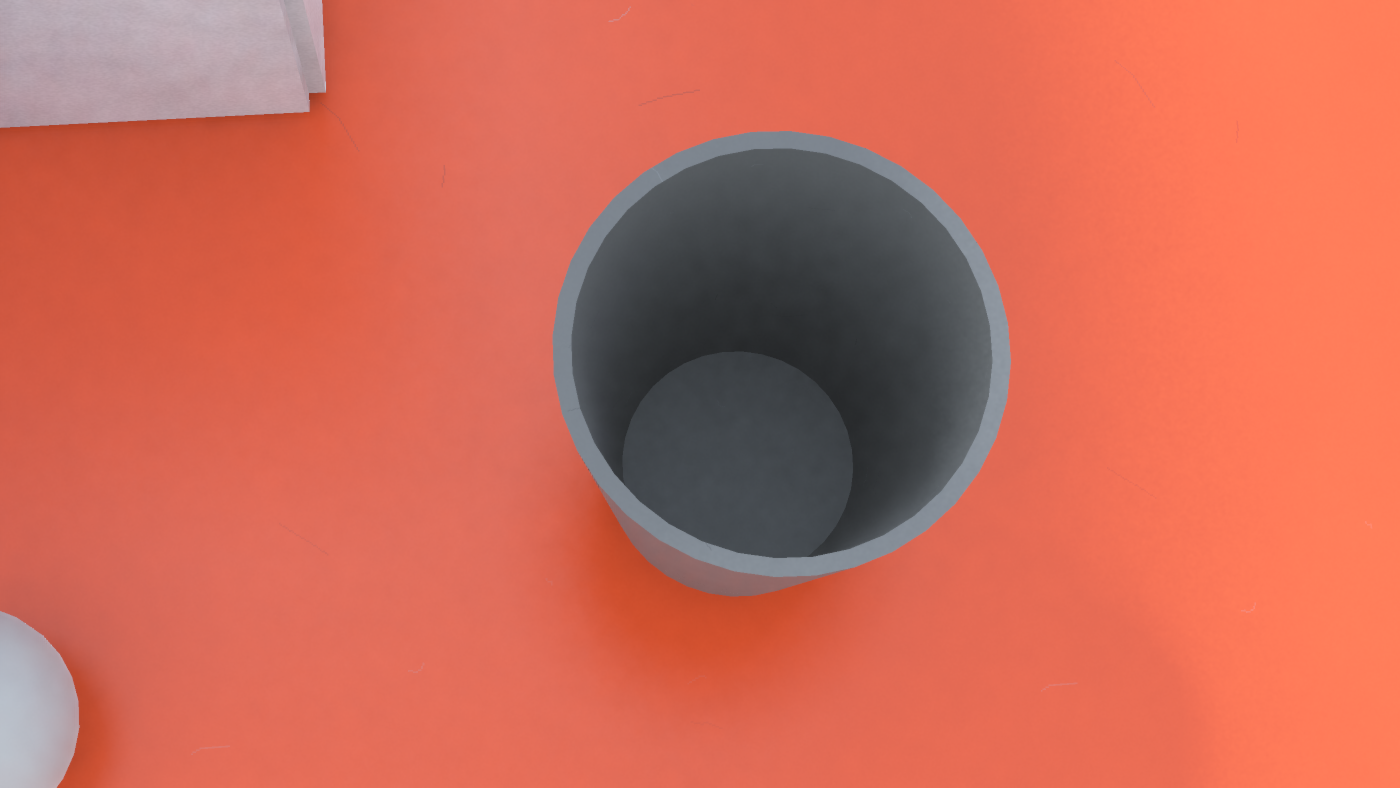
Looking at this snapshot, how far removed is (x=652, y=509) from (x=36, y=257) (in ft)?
0.44

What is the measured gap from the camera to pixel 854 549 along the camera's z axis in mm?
380

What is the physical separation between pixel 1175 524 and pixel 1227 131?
0.278 ft

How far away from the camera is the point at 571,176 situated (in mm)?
492

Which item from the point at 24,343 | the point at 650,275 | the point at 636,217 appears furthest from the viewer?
the point at 24,343

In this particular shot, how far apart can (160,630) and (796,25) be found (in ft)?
0.58

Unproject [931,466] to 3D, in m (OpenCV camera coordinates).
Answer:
(0.039, 0.012, 0.409)

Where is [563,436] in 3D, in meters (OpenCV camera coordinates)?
(-0.027, 0.008, 0.479)

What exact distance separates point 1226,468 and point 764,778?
4.44 inches

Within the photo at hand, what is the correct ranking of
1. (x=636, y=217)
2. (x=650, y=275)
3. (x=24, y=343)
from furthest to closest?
1. (x=24, y=343)
2. (x=650, y=275)
3. (x=636, y=217)

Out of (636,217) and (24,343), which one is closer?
(636,217)

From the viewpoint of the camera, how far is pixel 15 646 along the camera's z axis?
43.0 cm

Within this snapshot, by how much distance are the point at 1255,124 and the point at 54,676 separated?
26.5 cm

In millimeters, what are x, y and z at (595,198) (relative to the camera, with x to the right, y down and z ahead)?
(-21, -40, 491)

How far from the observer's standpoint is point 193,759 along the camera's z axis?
0.46 meters

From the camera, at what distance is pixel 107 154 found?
487 millimetres

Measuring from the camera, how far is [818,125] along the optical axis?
1.633 feet

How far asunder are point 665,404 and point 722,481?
0.02m

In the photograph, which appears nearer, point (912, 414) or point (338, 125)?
point (912, 414)

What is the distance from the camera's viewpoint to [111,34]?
17.42 inches

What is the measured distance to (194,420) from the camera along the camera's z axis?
1.559 feet

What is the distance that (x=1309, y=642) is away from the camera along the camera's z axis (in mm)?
479
